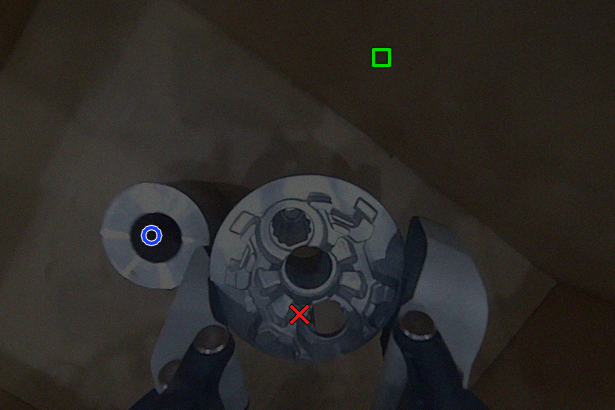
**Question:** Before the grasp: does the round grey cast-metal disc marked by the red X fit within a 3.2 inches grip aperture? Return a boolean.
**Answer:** true

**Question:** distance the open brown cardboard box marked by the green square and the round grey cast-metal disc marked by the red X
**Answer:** Roughly 2.8 inches in a straight line.

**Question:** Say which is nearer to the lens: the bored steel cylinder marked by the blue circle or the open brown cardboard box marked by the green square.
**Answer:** That would be the open brown cardboard box.

